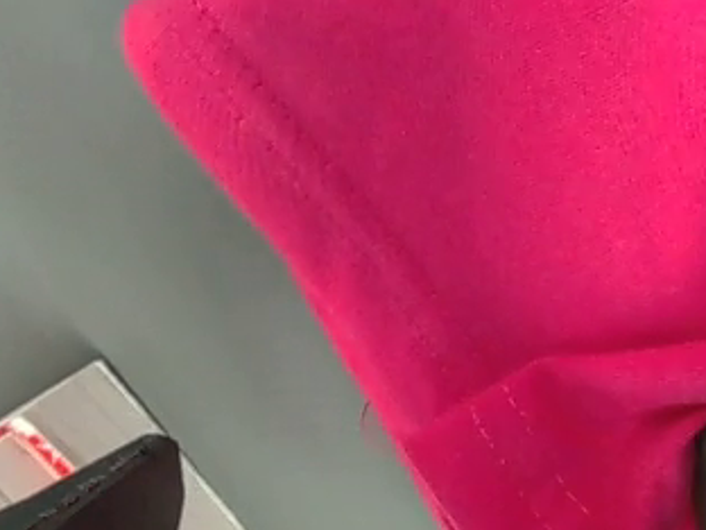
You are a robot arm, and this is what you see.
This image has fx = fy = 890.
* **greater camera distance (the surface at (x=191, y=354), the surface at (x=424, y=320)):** The surface at (x=191, y=354)
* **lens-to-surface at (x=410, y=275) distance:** 14.9cm
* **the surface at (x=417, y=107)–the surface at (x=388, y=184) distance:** 1.4cm
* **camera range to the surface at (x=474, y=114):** 13.6cm
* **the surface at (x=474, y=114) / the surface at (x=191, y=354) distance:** 8.8cm
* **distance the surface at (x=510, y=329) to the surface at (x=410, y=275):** 1.9cm
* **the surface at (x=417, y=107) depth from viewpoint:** 14.0cm
